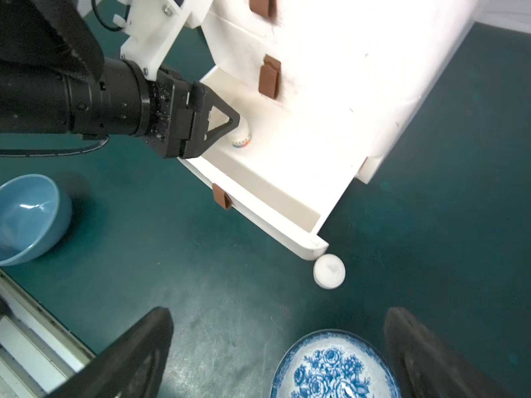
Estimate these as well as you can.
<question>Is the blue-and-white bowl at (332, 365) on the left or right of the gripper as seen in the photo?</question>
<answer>Right</answer>
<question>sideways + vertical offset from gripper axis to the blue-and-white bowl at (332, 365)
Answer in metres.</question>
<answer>Right: 0.06m, then down: 0.16m</answer>
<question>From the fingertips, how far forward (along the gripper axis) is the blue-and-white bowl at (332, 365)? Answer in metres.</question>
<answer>~0.07m</answer>
